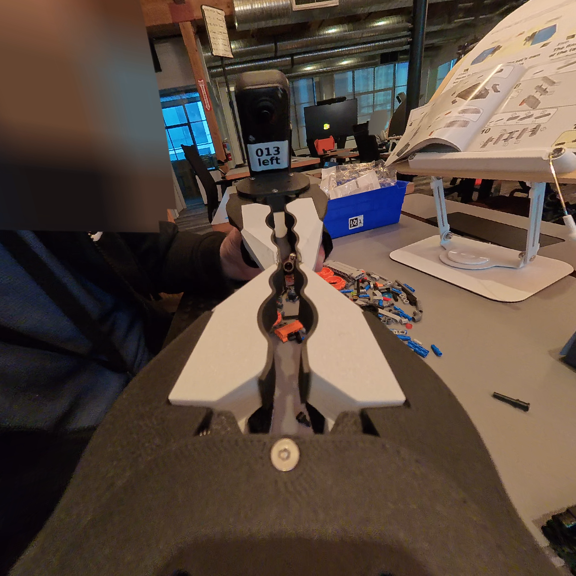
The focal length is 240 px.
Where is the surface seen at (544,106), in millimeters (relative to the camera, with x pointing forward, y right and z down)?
(286, 304, -214)

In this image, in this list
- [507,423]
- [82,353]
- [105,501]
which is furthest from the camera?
[82,353]

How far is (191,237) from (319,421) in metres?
0.334

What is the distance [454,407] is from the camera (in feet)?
0.205

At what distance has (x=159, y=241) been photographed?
15.57 inches

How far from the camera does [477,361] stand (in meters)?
0.258

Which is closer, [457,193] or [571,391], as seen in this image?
[571,391]

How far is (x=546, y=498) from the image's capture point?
0.531 feet

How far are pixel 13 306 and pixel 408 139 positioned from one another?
0.585 metres

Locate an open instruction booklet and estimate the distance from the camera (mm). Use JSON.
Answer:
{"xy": [483, 93], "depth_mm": 334}

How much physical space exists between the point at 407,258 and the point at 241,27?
5.114 metres

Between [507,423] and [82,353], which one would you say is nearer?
[507,423]

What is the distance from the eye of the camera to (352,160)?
4.995m

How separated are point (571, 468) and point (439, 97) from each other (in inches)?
20.87

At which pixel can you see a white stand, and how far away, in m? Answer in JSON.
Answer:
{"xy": [483, 274], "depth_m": 0.386}

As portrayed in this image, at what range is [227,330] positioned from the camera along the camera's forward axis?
0.085 meters

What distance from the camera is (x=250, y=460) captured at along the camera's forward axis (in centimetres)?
4.9

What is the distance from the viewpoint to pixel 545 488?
0.166m

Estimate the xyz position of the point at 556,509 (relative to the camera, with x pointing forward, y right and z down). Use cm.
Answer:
(15.7, 17.4, 14.3)
